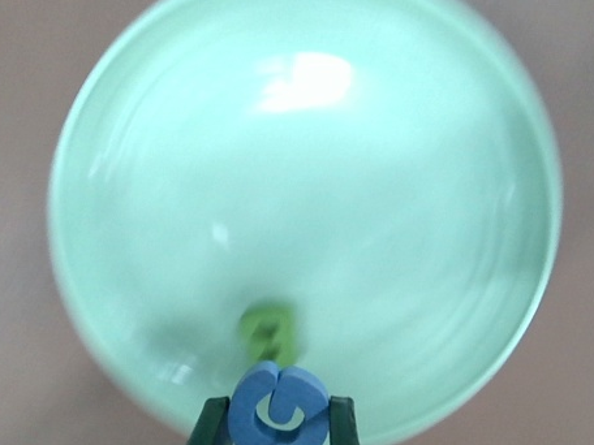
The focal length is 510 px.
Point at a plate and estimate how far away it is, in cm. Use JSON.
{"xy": [309, 188], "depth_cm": 21.4}
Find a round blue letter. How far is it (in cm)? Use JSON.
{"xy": [278, 417], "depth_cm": 14.9}
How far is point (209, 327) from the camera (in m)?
0.228
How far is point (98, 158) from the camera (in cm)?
19.9
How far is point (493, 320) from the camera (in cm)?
21.5
